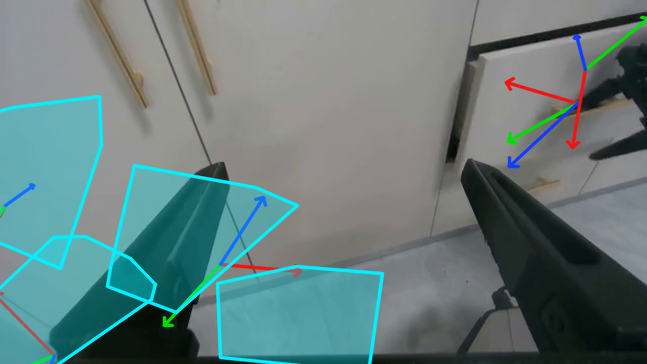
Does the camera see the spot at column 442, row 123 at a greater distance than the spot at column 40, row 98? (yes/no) yes
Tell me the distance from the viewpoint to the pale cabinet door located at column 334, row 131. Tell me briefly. It's roughly 41.2 cm from the lens.
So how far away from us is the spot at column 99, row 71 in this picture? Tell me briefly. About 31.7 cm.
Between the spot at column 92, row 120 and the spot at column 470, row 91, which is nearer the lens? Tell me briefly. It's the spot at column 92, row 120.
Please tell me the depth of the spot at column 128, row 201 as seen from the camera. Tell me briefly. Looks like 41.1 cm.
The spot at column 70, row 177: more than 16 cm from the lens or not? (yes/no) yes
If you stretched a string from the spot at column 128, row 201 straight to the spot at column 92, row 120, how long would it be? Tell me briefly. It comes to 11.1 cm.
